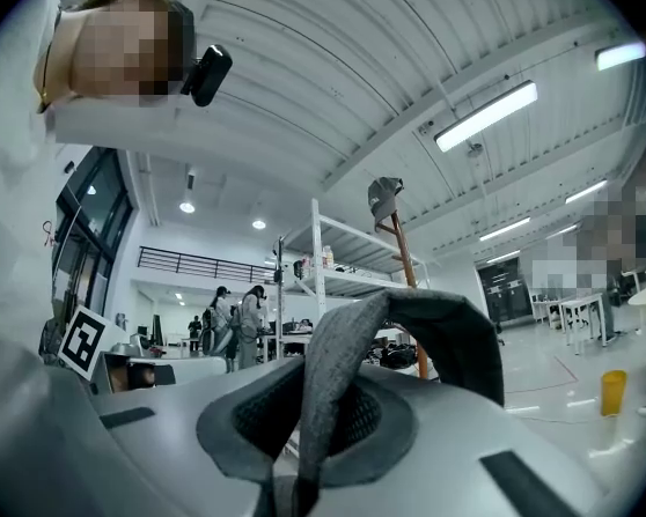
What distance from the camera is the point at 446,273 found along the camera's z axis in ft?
15.73

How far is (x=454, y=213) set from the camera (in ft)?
9.05

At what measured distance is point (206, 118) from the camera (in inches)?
48.52

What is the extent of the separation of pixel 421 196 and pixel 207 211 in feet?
18.52

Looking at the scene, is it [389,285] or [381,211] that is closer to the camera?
[381,211]

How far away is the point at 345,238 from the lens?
1.58 m

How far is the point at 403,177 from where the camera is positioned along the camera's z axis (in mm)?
2238

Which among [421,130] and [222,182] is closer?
[421,130]

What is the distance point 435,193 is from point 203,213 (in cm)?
611.2

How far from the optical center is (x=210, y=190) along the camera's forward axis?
158.18 inches

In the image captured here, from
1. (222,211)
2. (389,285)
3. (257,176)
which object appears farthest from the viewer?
(222,211)

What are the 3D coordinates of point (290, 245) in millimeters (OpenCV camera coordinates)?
(-308, -121, 1615)

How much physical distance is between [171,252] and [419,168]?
23.110 ft

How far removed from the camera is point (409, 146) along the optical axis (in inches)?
69.82

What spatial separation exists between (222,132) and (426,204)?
10.254 feet

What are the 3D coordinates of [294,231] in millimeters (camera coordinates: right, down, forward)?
(-243, -232, 1487)

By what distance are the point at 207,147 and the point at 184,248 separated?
5146 mm

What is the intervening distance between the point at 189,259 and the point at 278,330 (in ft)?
18.87

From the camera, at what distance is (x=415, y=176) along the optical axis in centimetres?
221.4

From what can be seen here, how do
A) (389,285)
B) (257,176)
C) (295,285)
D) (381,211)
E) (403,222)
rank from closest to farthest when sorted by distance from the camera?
(381,211), (295,285), (389,285), (257,176), (403,222)

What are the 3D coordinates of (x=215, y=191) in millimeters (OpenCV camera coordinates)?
(-2864, -1863, 4100)

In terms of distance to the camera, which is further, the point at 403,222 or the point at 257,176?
the point at 403,222

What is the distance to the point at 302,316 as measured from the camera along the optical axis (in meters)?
5.81
